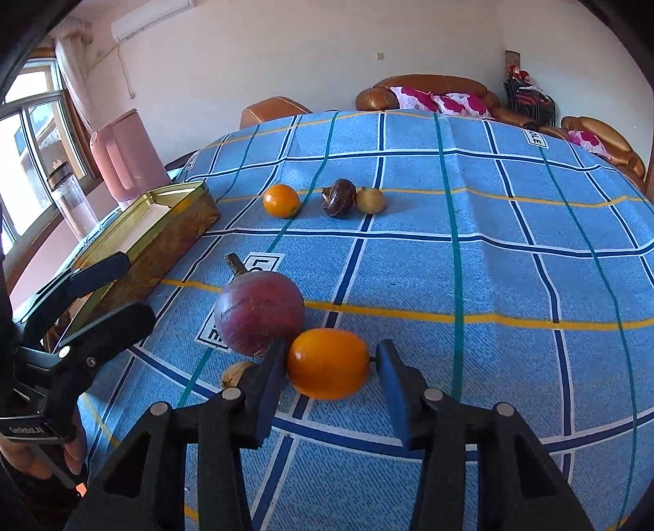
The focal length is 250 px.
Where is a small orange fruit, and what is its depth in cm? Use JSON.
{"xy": [280, 198], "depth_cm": 23.9}
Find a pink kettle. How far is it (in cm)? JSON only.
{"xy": [133, 150], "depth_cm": 33.2}
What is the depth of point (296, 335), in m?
0.13
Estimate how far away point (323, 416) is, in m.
0.12
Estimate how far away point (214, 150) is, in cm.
40.9
